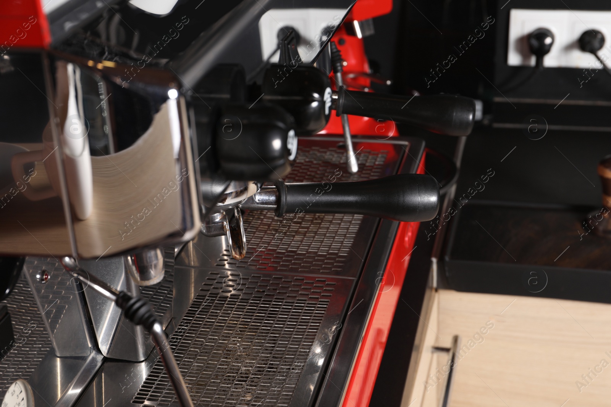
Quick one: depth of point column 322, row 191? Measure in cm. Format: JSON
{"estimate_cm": 72.0}
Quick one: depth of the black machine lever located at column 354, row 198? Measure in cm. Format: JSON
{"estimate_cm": 71.6}
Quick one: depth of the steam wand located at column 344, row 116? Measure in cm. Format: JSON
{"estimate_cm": 110.3}
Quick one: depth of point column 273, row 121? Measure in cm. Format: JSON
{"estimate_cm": 57.4}
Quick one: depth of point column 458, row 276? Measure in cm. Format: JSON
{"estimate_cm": 115.7}
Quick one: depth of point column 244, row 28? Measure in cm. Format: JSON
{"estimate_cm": 63.7}
